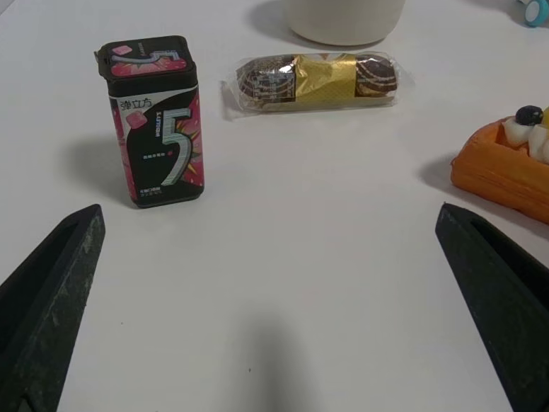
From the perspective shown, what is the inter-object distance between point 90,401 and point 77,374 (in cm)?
1.3

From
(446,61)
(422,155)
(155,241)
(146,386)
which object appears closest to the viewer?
(146,386)

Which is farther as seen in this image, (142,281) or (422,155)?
(422,155)

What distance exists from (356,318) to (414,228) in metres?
0.070

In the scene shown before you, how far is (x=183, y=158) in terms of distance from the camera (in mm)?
231

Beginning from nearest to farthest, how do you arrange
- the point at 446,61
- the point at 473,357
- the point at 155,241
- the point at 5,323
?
1. the point at 5,323
2. the point at 473,357
3. the point at 155,241
4. the point at 446,61

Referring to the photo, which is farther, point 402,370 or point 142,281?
point 142,281

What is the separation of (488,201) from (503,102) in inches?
4.84

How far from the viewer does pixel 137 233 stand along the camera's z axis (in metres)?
0.236

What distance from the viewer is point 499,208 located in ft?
0.875

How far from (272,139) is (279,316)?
135 mm

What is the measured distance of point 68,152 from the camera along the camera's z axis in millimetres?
283

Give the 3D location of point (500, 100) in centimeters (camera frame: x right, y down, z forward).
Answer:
(16.6, -7.8, 35.8)

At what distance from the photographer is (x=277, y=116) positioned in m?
0.324

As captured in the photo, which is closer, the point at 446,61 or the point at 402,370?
the point at 402,370

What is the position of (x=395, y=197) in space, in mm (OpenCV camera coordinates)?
(69, -5, 270)

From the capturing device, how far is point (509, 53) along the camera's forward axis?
0.418 metres

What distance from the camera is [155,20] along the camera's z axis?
438 millimetres

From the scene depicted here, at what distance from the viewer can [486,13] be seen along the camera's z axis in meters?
0.482

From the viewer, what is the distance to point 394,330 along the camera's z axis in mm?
205

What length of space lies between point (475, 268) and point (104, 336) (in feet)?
0.502

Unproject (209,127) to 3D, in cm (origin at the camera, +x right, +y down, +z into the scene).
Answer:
(-4.5, -5.3, 31.1)

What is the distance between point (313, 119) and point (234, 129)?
5.6 cm
